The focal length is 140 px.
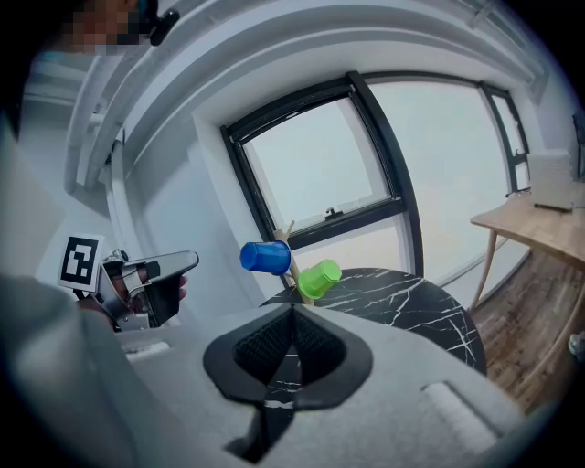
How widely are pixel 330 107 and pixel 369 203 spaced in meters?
0.684

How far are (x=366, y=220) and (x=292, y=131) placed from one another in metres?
0.737

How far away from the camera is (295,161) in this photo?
2.716 ft

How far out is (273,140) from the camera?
2.645ft

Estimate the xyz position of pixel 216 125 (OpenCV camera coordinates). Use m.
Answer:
(-0.512, -0.711, 0.692)

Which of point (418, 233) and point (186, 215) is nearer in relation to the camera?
point (186, 215)

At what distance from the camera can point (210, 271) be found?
0.689 metres

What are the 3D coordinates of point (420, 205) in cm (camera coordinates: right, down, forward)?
(84.6, -19.4, 72.1)

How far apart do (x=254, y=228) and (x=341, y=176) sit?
63.4cm

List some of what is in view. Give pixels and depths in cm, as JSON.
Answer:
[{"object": "black marble table", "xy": [411, 307], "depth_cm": 29.9}, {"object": "blue cup", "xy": [263, 256], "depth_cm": 22.5}, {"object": "mug tree", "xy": [294, 270], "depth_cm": 31.0}, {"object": "green cup", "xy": [320, 278], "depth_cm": 25.6}]

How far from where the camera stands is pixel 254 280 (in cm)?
64.4

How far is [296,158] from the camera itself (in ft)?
2.695

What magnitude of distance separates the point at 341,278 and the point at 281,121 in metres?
0.951

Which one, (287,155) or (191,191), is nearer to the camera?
(191,191)

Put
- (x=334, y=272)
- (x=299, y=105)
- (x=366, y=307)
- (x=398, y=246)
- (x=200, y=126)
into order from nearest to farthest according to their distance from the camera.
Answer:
(x=334, y=272)
(x=366, y=307)
(x=200, y=126)
(x=299, y=105)
(x=398, y=246)

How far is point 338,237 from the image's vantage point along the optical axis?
882 mm

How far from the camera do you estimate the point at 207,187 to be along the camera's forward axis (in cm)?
56.8

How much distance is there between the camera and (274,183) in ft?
2.914
